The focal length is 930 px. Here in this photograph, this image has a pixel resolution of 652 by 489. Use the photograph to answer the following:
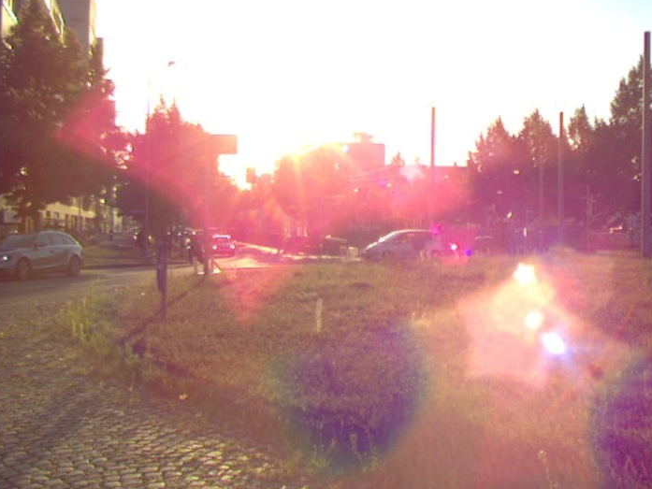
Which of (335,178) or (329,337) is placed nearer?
(329,337)

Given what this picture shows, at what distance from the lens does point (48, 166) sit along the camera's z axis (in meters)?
42.6

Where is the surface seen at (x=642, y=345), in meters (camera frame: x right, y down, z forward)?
(3.06, 0.95, 8.85)

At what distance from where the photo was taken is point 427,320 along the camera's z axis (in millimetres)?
11076

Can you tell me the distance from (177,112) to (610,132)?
33.6m

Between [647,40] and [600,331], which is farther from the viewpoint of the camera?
[647,40]

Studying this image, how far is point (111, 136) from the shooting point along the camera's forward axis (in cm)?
4695

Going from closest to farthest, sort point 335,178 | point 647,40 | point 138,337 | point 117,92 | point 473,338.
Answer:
1. point 473,338
2. point 138,337
3. point 647,40
4. point 117,92
5. point 335,178

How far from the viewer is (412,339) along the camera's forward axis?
957cm

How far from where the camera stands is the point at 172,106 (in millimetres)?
73819

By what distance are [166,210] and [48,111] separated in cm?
2761

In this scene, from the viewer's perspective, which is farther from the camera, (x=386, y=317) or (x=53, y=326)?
(x=53, y=326)

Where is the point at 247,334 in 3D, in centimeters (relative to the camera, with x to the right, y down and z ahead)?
(-84, 95, 1047)

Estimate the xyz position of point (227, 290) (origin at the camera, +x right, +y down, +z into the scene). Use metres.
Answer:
(-1.79, 0.81, 17.77)

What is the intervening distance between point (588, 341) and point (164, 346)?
170 inches

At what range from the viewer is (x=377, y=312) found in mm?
11809

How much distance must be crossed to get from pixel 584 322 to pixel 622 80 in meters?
65.7

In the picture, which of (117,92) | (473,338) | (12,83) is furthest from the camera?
(117,92)

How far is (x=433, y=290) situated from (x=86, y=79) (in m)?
34.4

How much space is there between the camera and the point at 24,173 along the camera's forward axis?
4964cm

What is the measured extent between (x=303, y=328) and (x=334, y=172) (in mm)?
65657

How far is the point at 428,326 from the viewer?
962cm

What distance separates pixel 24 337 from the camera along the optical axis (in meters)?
11.8
